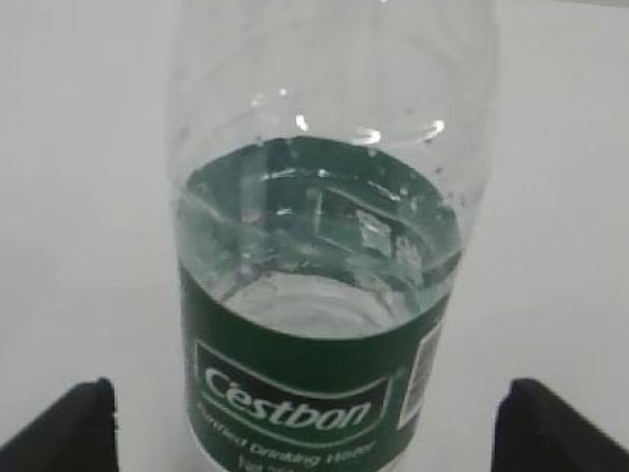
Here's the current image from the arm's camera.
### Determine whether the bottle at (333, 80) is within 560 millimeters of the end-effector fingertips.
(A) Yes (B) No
A

